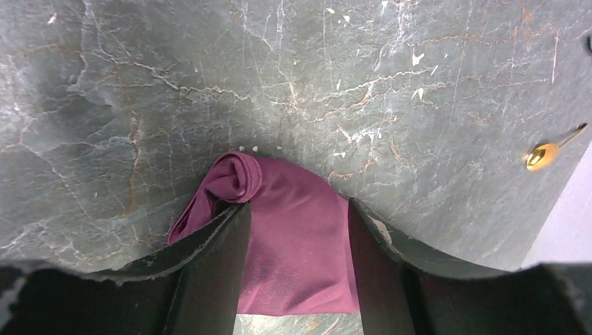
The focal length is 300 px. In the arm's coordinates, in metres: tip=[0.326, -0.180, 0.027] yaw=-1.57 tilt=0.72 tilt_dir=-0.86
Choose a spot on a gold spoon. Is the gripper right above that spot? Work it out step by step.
Gold spoon: at (541, 157)
Spot straight below the gripper: (287, 198)
Error right in the image ~ 0.404 m
Error up in the image ~ -0.077 m, ignoring height (the point only appears above the landing spot because of the viewpoint)
Image right, in the arm's axes = (cos(yaw), sin(yaw)) = (cos(-1.57), sin(-1.57)) = (0.001, -1.000)
Image up, in the arm's axes = (-sin(yaw), cos(yaw)) = (1.000, 0.001)
Move = error right * image right + error up * image up = 0.404 * (0.001, -1.000) + (-0.077) * (1.000, 0.001) = (-0.077, -0.404) m
Target = tip + move = (0.326, -0.180) + (-0.077, -0.404) = (0.249, -0.584) m
Distance to move = sqrt((-0.077)**2 + (-0.404)**2) = 0.411 m
Lined up (within 0.02 m)? 0.411 >= 0.02, so no
